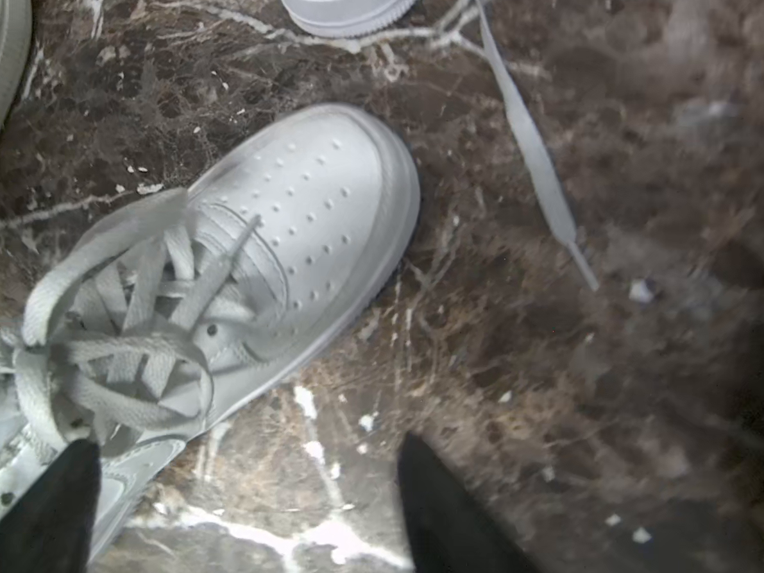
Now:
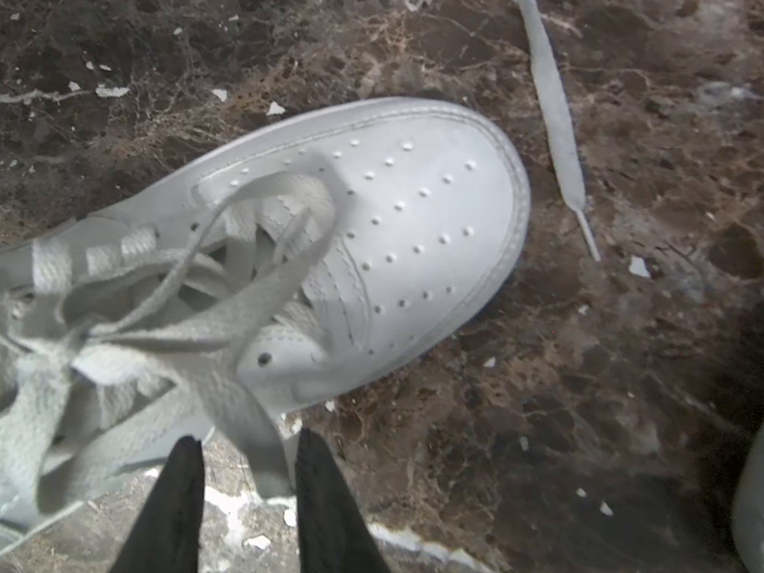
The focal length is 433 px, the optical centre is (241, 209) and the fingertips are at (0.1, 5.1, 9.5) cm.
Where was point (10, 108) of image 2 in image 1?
[73, 213]
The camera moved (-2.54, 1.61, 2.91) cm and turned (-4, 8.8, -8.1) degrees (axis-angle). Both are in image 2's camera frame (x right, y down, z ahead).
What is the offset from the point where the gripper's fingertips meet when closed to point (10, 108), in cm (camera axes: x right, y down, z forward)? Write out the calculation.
Match in image 1: (73, 213)
Lens distortion: small, but non-square pixels can throw off triangulation
Depth ≈ 23.3 cm
Right of the camera ≈ -12.5 cm
Down from the camera ≈ -5.1 cm
Offset = (right, down, depth) − fingertips = (-12.5, -5.1, 23.3) − (0.1, 5.1, 9.5) = (-12.6, -10.2, 13.8) cm
Between the fingers? no
